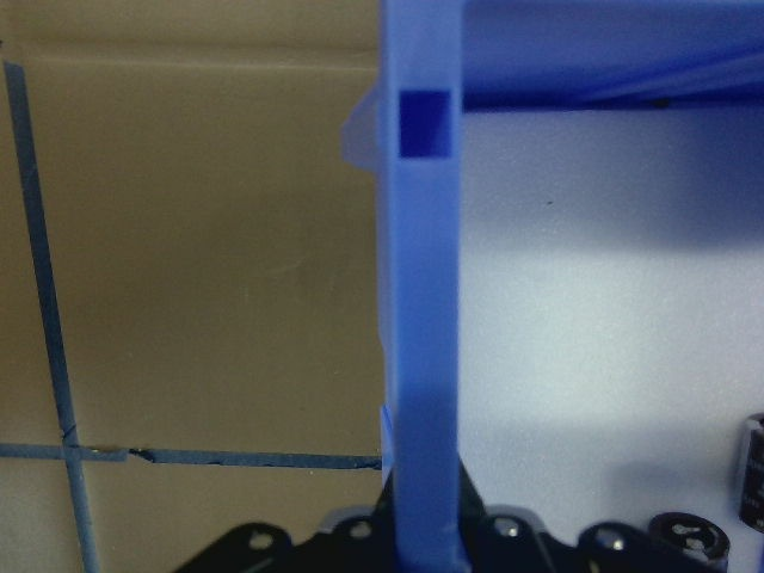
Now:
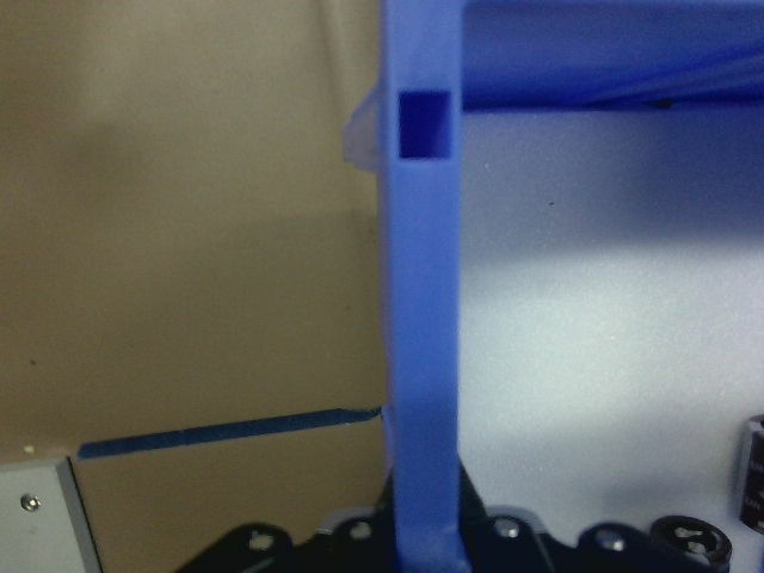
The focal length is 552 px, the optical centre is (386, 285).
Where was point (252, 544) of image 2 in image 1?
on the gripper
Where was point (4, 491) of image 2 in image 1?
out of view
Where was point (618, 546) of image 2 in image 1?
on the gripper
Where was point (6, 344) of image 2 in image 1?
out of view
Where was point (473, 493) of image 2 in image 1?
on the gripper
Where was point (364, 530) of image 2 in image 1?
on the gripper
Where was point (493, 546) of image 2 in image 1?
on the gripper
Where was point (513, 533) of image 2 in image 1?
on the gripper
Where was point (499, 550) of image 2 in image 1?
on the gripper
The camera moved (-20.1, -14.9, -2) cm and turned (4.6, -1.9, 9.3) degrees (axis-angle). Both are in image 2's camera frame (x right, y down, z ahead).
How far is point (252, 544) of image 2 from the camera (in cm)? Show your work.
Match in image 1: it moves with the camera, so can't triangulate
Estimated depth ≈ 10.4 cm
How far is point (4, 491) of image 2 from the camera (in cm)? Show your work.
Match in image 1: out of view, so can't triangulate
Estimated depth ≈ 30.9 cm
